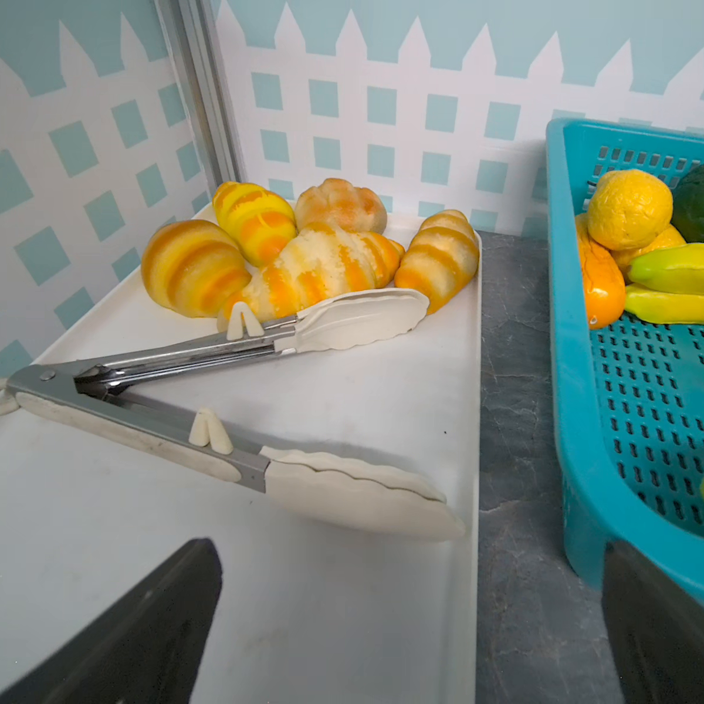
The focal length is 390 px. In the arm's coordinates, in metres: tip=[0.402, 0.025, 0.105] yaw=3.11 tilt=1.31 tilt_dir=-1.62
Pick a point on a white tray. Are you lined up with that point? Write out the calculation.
White tray: pixel (21, 550)
Going straight down, the gripper lands at: (389, 667)
Error right in the image ≈ -0.167 m
Error up in the image ≈ 0.039 m
Image right, in the arm's axes = (cos(yaw), sin(yaw)) = (cos(3.11), sin(3.11)) = (-1.000, 0.032)
Image up, in the arm's axes = (-sin(yaw), cos(yaw)) = (-0.032, -1.000)
Move = error right * image right + error up * image up = -0.167 * (-1.000, 0.032) + 0.039 * (-0.032, -1.000) = (0.166, -0.044) m
Goal = tip + move = (0.402, 0.025) + (0.166, -0.044) = (0.568, -0.019) m
Length of the move = sqrt(0.166^2 + (-0.044)^2) = 0.172 m
Lined up (within 0.02 m)? 0.172 >= 0.02, so no
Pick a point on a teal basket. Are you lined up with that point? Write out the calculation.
Teal basket: pixel (569, 365)
Going straight down, the gripper lands at: (389, 667)
Error right in the image ≈ 0.054 m
Error up in the image ≈ 0.057 m
Image right, in the arm's axes = (cos(yaw), sin(yaw)) = (cos(3.11), sin(3.11)) = (-1.000, 0.032)
Image up, in the arm's axes = (-sin(yaw), cos(yaw)) = (-0.032, -1.000)
Move = error right * image right + error up * image up = 0.054 * (-1.000, 0.032) + 0.057 * (-0.032, -1.000) = (-0.056, -0.055) m
Goal = tip + move = (0.402, 0.025) + (-0.056, -0.055) = (0.346, -0.030) m
Length of the move = sqrt((-0.056)^2 + (-0.055)^2) = 0.078 m
Lined up (within 0.02 m)? 0.078 >= 0.02, so no
